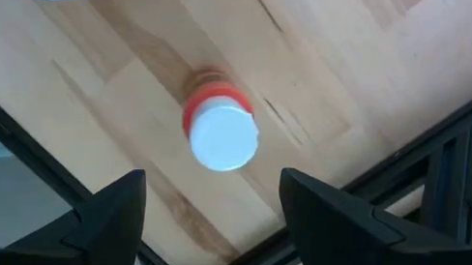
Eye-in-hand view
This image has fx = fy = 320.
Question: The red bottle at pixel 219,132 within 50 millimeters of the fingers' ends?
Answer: Yes.

